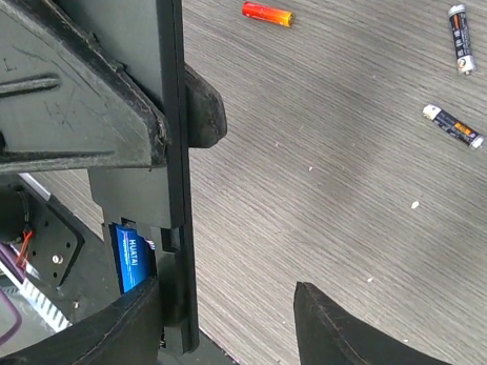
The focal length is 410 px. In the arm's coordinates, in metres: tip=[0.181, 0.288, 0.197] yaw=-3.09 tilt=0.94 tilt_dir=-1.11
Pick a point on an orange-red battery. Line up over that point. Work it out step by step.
Orange-red battery: pixel (266, 14)
Going straight down, the gripper lands at: (227, 288)
Offset right in the image ≈ -0.060 m (measured in the arm's xy plane; from this camera angle, the point appears right of the landing spot)
Offset up in the image ≈ 0.184 m
Image right, in the arm's axes = (cos(yaw), sin(yaw)) = (cos(-3.09), sin(-3.09)) = (-0.999, -0.052)
Image up, in the arm's axes = (-sin(yaw), cos(yaw)) = (0.052, -0.999)
Move = offset right × image right + offset up × image up = -0.060 × (-0.999, -0.052) + 0.184 × (0.052, -0.999) = (0.070, -0.181) m
Target = tip + move = (0.181, 0.288) + (0.070, -0.181) = (0.251, 0.107) m
Length of the move = √(0.070² + (-0.181)²) = 0.194 m
Lined up to begin with (within 0.02 m)? 0.194 ≥ 0.02, so no
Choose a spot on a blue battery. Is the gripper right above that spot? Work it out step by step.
Blue battery: pixel (133, 255)
Going straight down, the gripper lands at: (227, 288)
Offset right in the image ≈ -0.022 m
Offset up in the image ≈ 0.012 m
Image right, in the arm's axes = (cos(yaw), sin(yaw)) = (cos(-3.09), sin(-3.09)) = (-0.999, -0.052)
Image up, in the arm's axes = (-sin(yaw), cos(yaw)) = (0.052, -0.999)
Move = offset right × image right + offset up × image up = -0.022 × (-0.999, -0.052) + 0.012 × (0.052, -0.999) = (0.023, -0.011) m
Target = tip + move = (0.181, 0.288) + (0.023, -0.011) = (0.204, 0.277) m
Length of the move = √(0.023² + (-0.011)²) = 0.025 m
Lined up (within 0.02 m)? 0.025 ≥ 0.02, so no
